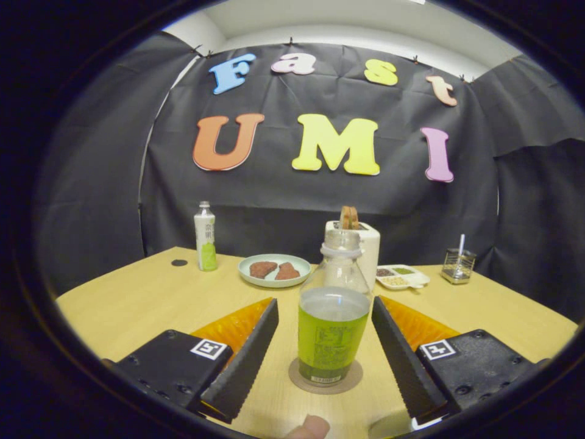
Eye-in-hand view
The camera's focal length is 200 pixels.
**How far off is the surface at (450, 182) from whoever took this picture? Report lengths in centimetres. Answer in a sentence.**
The surface at (450, 182) has a depth from the camera of 66.1 cm.

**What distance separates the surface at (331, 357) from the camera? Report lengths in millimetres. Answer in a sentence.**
The estimated depth of the surface at (331, 357) from the camera is 125 mm.

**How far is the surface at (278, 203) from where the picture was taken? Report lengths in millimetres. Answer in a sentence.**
Relative to the camera, the surface at (278, 203) sits at a depth of 747 mm.

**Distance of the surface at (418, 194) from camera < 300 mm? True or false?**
false

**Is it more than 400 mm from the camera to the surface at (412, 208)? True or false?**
true

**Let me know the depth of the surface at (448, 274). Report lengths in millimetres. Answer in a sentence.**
Looking through the camera, the surface at (448, 274) is about 439 mm away.

